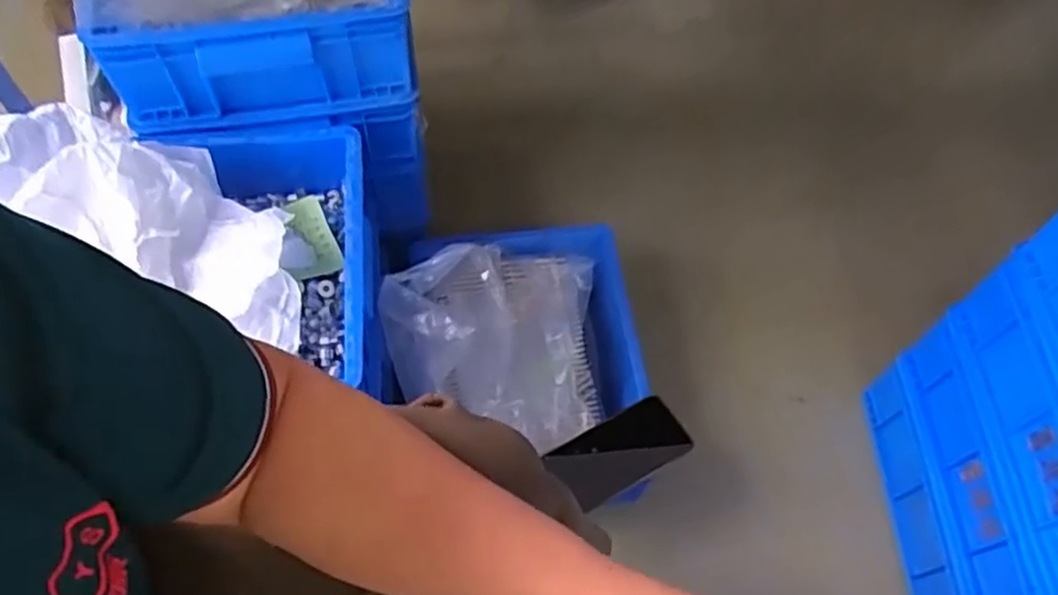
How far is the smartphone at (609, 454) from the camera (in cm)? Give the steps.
Opposite edges: (564, 485), (675, 417)
True size across the view ≈ 14.4 cm
Size in the image = √((675 - 564)² + (485 - 417)²) = 130 px
Focal length ≈ 720 px
Distance = focal length · true size / size in the image = 720 · 14.4 / 130 = 79.8 cm
